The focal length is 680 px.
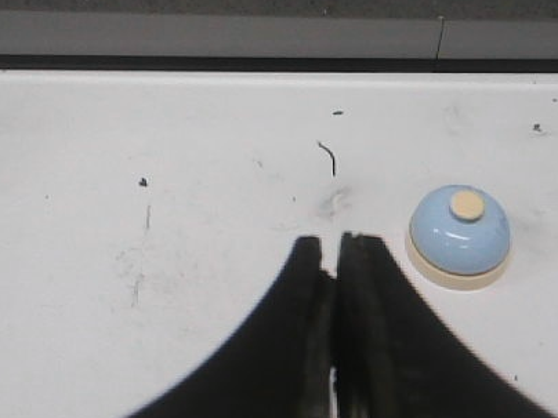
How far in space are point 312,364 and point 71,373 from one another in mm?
333

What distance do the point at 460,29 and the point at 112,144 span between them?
267 mm

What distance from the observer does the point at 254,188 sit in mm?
456

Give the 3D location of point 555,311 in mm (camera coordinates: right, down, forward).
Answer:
(161, 60, 392)

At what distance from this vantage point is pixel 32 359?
39.0cm

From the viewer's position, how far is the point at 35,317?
405 millimetres

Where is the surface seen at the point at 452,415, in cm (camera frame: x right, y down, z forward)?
(1.6, 1.9, 6.6)

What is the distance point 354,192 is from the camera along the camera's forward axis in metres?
0.451

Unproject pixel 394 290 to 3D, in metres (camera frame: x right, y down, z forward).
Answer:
(0.016, 0.011, 0.096)

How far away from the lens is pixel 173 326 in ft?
1.305

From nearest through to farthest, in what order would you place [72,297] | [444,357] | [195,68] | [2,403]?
[444,357] → [2,403] → [72,297] → [195,68]

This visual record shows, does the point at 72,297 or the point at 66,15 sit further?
the point at 66,15

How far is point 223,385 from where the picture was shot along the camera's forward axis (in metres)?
0.072

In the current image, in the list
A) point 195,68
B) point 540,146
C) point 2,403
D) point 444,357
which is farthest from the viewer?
point 195,68

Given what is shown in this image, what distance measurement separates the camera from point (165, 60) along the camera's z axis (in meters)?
0.531

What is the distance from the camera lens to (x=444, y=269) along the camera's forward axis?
400mm

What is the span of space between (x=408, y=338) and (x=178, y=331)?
1.069ft

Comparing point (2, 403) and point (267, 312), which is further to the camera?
point (2, 403)

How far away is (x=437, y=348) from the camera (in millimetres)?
80

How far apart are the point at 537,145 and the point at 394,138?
0.336ft

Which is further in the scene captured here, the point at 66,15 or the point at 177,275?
the point at 66,15

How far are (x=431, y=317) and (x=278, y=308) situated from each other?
2.0 centimetres

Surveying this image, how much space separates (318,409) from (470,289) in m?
0.350
